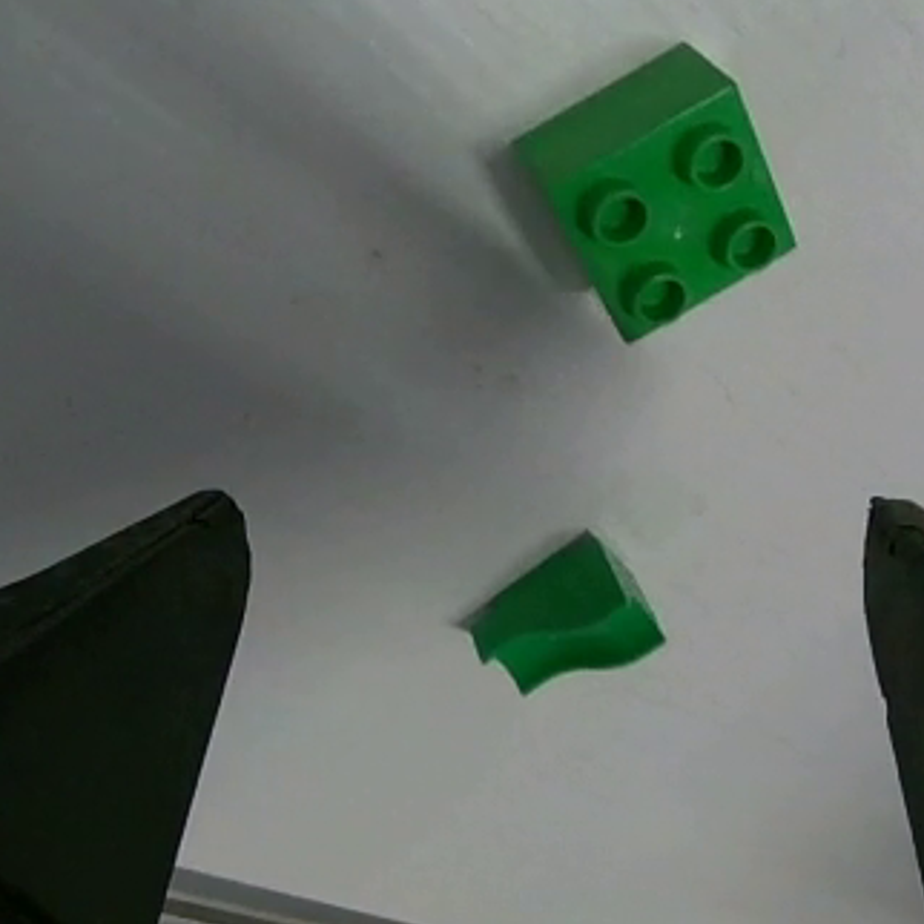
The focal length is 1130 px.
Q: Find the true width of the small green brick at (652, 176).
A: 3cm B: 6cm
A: A: 3cm
